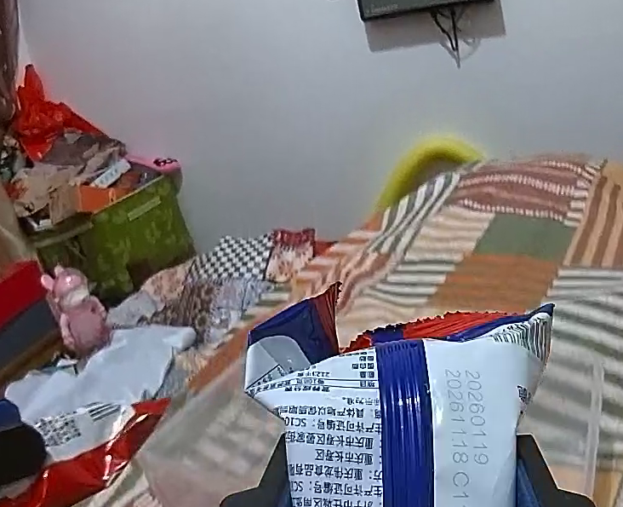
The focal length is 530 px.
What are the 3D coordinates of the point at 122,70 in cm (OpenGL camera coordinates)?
(-74.5, 71.6, -187.0)

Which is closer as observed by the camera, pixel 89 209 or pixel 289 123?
pixel 89 209

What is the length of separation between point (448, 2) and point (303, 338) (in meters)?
1.45

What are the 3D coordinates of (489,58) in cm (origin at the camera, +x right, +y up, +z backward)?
(49.4, 58.4, -140.4)

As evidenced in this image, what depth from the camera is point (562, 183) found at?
66.7 centimetres

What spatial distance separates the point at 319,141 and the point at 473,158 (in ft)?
1.65

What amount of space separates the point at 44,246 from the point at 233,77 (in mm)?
862

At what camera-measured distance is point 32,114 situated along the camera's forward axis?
1929 millimetres

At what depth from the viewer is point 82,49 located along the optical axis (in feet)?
6.23

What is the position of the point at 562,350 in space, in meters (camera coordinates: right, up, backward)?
(0.198, -0.075, -0.379)

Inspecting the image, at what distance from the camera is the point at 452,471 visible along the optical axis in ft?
0.29

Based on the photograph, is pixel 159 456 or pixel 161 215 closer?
pixel 159 456

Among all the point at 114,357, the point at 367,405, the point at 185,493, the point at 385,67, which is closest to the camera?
the point at 367,405

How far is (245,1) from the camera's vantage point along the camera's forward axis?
1600 mm

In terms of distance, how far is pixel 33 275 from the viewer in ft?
3.84

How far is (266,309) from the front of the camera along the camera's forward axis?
2.511 feet

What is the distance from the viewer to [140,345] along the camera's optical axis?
3.307ft

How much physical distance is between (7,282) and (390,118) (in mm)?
1179

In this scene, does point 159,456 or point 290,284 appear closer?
point 159,456

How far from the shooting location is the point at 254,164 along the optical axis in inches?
72.00

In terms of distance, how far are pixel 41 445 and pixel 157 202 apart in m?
1.77

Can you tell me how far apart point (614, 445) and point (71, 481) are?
0.32m

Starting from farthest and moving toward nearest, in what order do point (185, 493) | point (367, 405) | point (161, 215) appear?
point (161, 215), point (185, 493), point (367, 405)
